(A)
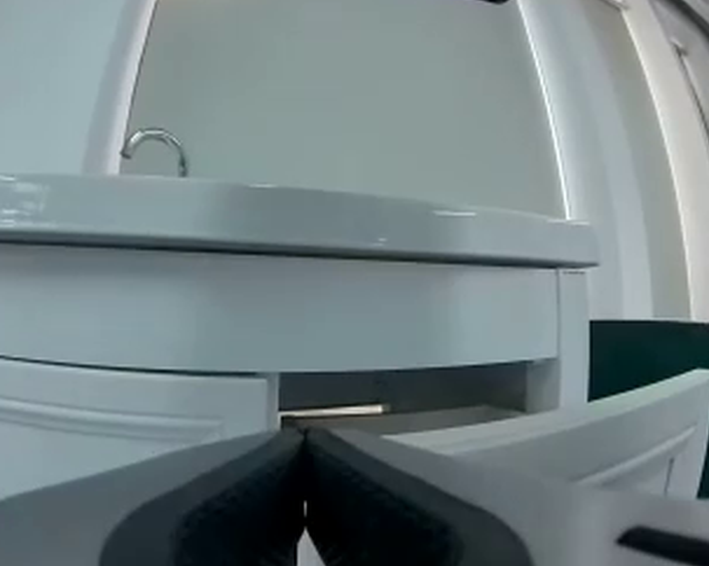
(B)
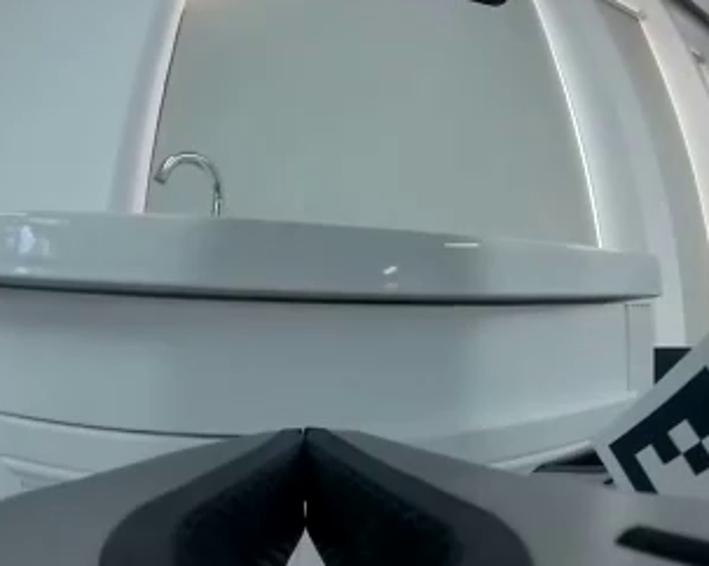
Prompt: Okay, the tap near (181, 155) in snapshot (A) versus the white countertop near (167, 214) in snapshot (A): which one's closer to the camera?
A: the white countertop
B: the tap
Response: A: the white countertop

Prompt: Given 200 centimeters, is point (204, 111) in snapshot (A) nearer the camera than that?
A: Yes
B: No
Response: A: Yes

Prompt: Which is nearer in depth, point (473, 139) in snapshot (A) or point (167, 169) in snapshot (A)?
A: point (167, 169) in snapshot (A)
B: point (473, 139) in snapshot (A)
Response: A: point (167, 169) in snapshot (A)

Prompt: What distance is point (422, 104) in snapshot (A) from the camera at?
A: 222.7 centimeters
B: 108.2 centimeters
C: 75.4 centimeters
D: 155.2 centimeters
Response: B: 108.2 centimeters

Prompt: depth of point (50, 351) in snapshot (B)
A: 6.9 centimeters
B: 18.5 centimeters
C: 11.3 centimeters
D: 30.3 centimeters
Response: B: 18.5 centimeters

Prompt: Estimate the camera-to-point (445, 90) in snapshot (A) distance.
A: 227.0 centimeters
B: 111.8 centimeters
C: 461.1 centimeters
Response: B: 111.8 centimeters

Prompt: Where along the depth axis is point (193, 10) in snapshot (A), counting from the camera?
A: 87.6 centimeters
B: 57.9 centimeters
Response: A: 87.6 centimeters

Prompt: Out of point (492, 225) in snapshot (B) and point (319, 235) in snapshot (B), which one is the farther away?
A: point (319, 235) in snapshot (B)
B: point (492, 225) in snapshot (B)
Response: B: point (492, 225) in snapshot (B)

